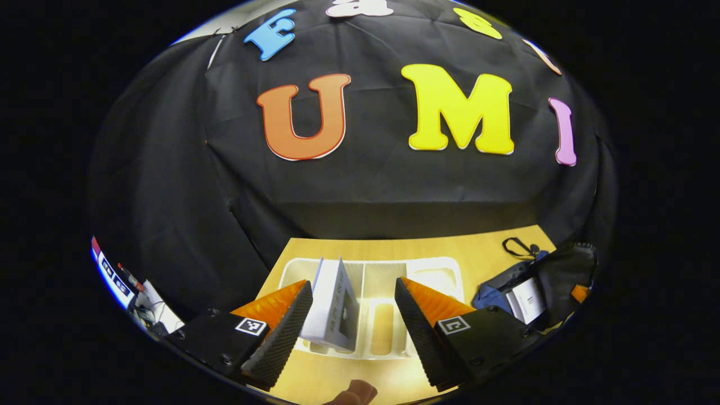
> The spot at 244,279 — depth?
approx. 0.669 meters
> The spot at 259,196 — depth?
approx. 0.603 meters
> The spot at 374,99 — depth?
approx. 0.412 meters
> The spot at 258,210 — depth?
approx. 0.650 meters
